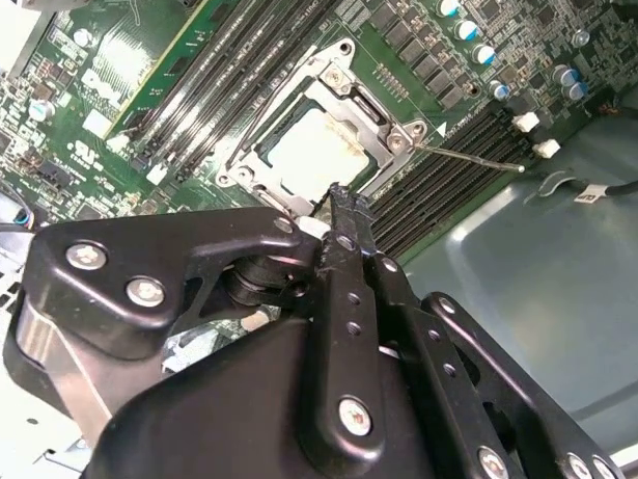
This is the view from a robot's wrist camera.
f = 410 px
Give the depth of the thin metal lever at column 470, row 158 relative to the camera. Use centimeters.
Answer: The z-distance from the camera to the thin metal lever at column 470, row 158 is 22.1 centimeters.
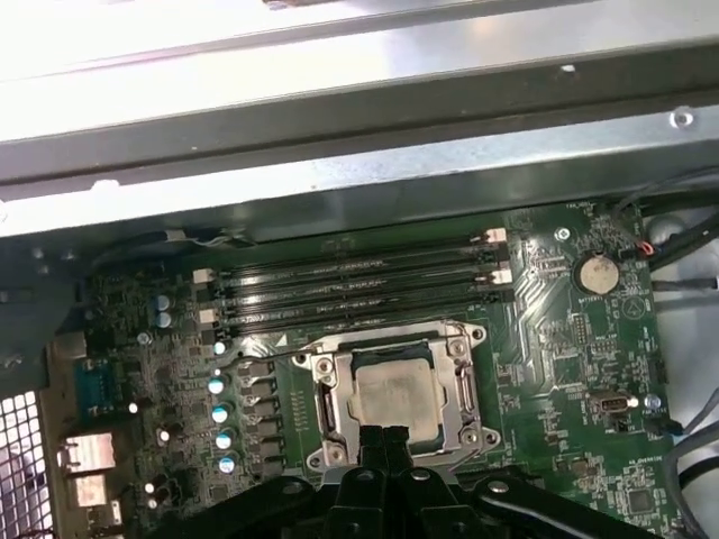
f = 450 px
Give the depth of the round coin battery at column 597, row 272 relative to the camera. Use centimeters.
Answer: The z-distance from the camera to the round coin battery at column 597, row 272 is 22.9 centimeters.
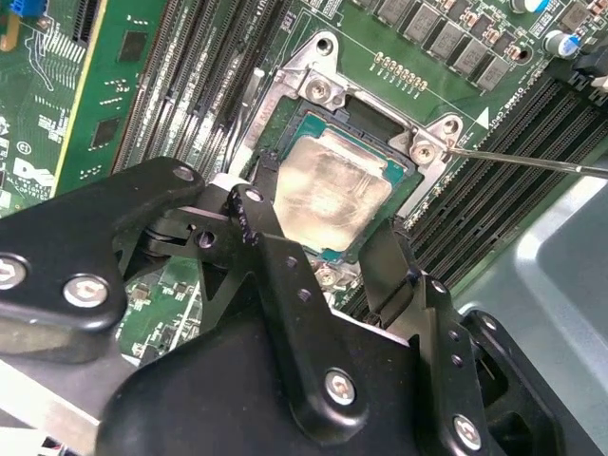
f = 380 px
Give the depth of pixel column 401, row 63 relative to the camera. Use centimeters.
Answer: The z-distance from the camera to pixel column 401, row 63 is 12.9 centimeters.
